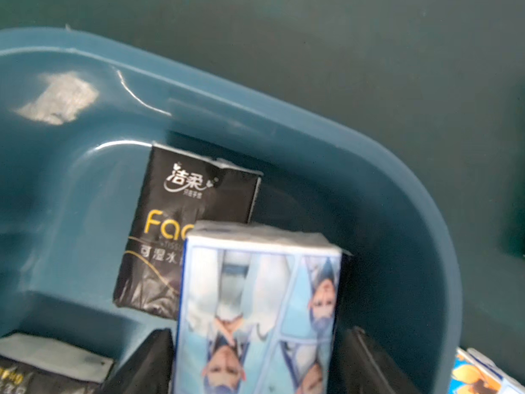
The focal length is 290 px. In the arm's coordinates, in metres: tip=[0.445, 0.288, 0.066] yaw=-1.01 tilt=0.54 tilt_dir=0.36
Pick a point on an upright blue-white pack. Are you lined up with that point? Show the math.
Upright blue-white pack: pixel (254, 291)
Going straight down, the gripper lands at: (248, 352)
Offset right in the picture ~ -0.001 m
Offset up in the picture ~ 0.023 m
Picture right, in the arm's axes = (cos(yaw), sin(yaw)) = (cos(-1.01), sin(-1.01)) = (0.532, -0.847)
Picture up, in the arm's axes = (-sin(yaw), cos(yaw)) = (0.847, 0.532)
Move = offset right * picture right + offset up * picture up = -0.001 * (0.532, -0.847) + 0.023 * (0.847, 0.532) = (0.019, 0.013) m
New position = tip + move = (0.445, 0.288) + (0.019, 0.013) = (0.464, 0.301) m
Distance to move = sqrt(0.019**2 + 0.013**2) = 0.023 m
Lined up (within 0.02 m)? 0.023 >= 0.02, so no
